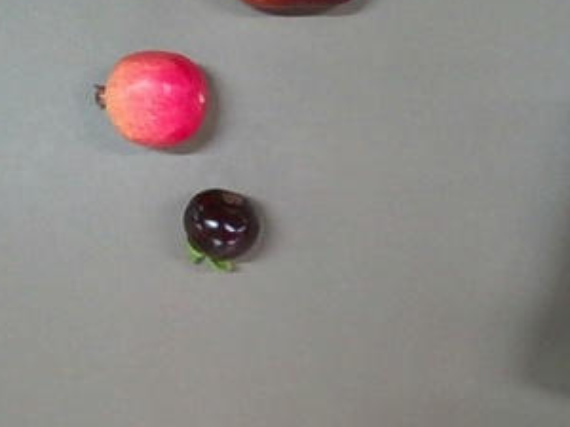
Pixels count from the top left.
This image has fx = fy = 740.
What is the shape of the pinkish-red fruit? The pinkish-red fruit is roughly round.
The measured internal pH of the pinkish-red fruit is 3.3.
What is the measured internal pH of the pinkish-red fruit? A pH of 3.3.
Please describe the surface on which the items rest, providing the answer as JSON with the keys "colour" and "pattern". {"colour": "grey", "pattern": "plain"}
What's the straight distance from the spot at pixel (434, 338) over to the plain red round fruit seen at (154, 99)? Answer in inches. 12.0 inches
The plain red round fruit seen at (154, 99) closer than 10 inches to the lens? no
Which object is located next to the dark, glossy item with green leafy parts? A pinkish-red fruit is next to the dark, glossy item.
